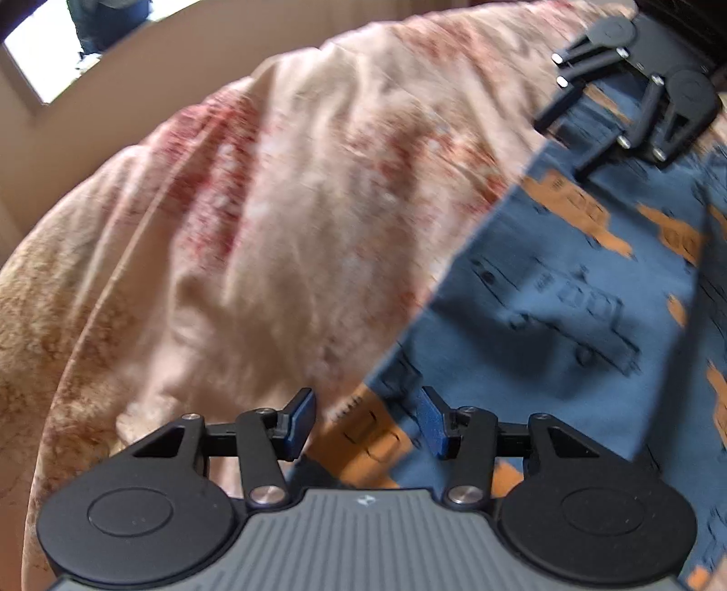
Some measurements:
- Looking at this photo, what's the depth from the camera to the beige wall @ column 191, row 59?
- 860 mm
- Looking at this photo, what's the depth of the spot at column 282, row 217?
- 175 mm
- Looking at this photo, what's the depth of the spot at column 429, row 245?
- 179 mm
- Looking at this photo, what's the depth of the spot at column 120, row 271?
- 166 mm
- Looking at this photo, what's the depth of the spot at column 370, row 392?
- 155 mm
